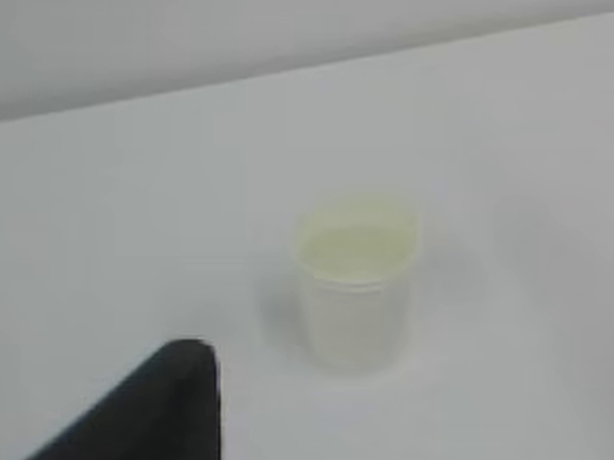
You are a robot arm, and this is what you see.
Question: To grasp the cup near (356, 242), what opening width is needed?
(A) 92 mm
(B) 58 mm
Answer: B

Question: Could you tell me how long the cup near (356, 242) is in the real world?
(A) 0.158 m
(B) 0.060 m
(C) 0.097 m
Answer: C

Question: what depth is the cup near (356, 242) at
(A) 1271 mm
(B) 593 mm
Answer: B

